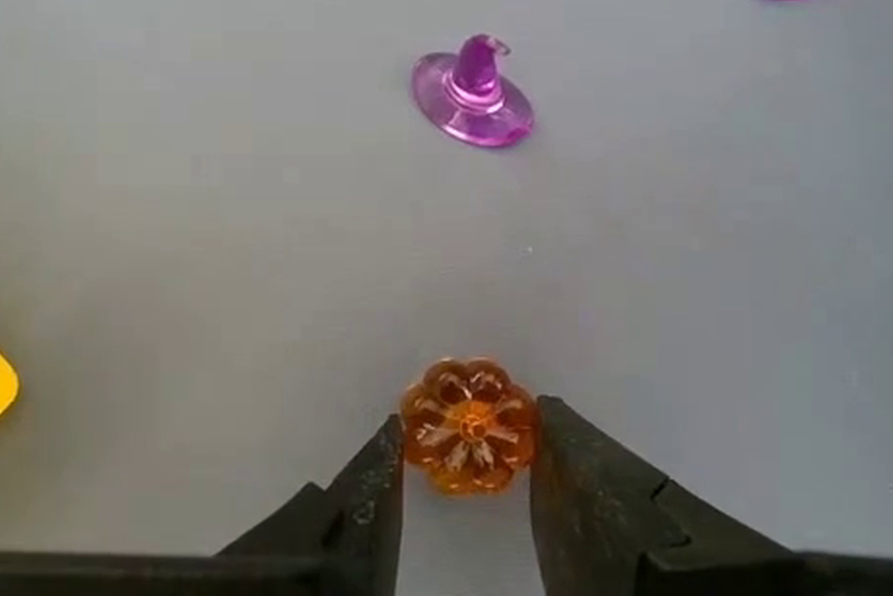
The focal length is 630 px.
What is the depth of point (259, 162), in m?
0.118
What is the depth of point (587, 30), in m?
0.120
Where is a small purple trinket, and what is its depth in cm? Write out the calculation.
Pixel: (468, 99)
Endpoints: (453, 55), (491, 146)
Apparent span = √((491 - 453)² + (146 - 55)²) = 99 px
Real span ≈ 1.8 cm
Depth = focal length · real span / apparent span = 630 · 1.8 / 99 = 11.5 cm
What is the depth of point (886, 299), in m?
0.114
